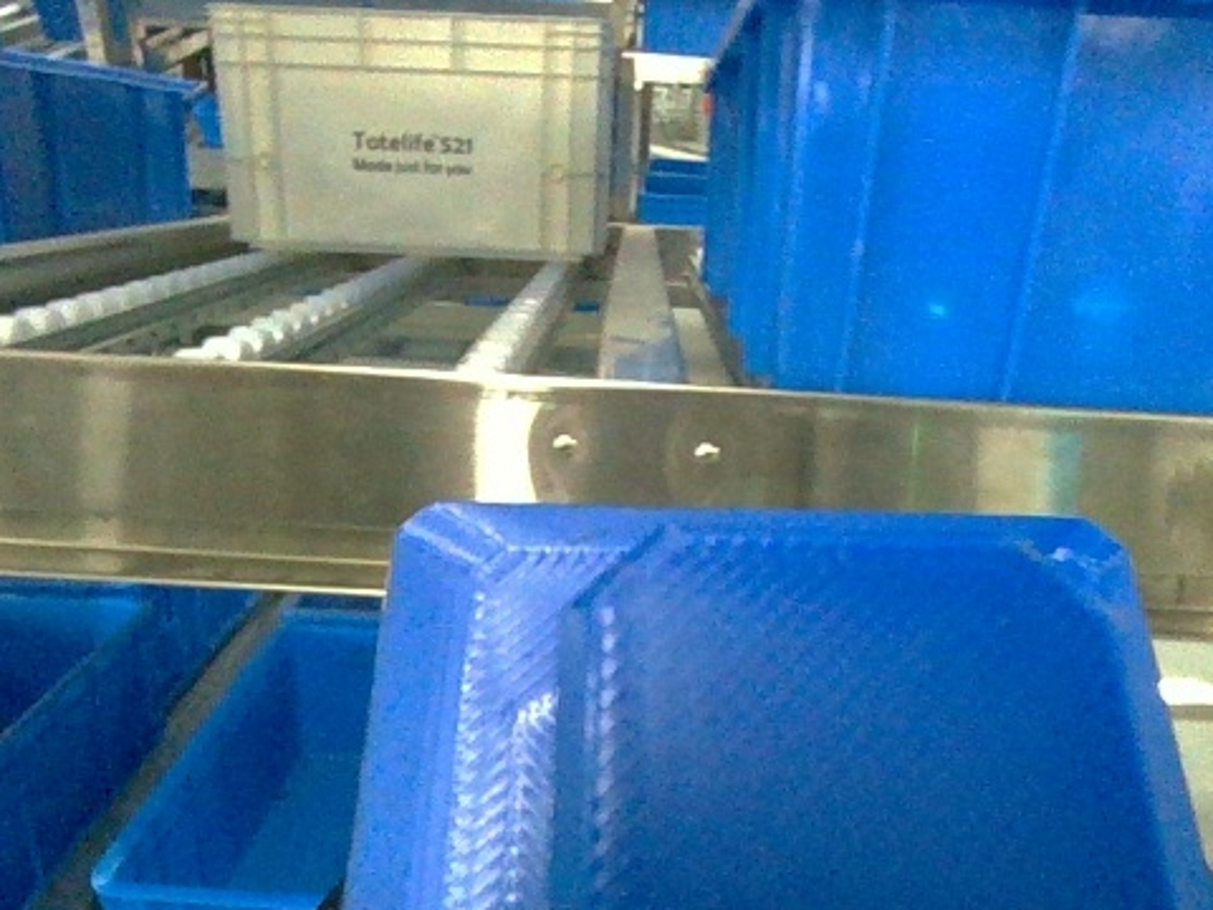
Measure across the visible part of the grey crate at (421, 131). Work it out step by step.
True size ≈ 36.5 cm
Edge pixels: (221, 128), (610, 134)
Size in pixels = sqrt((610 - 221)^2 + (134 - 128)^2) = 389 px
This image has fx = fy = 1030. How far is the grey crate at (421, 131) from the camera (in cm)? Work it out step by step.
Distance from the camera = focal length * true size / size in pixels = 1030 * 36.5 / 389 = 96.6 cm
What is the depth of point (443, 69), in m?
0.963
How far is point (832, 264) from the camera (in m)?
0.391
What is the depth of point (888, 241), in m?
0.388
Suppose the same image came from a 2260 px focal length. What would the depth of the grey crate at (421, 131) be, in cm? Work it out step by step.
Distance from the camera = focal length * true size / size in pixels = 2260 * 36.5 / 389 = 212.1 cm
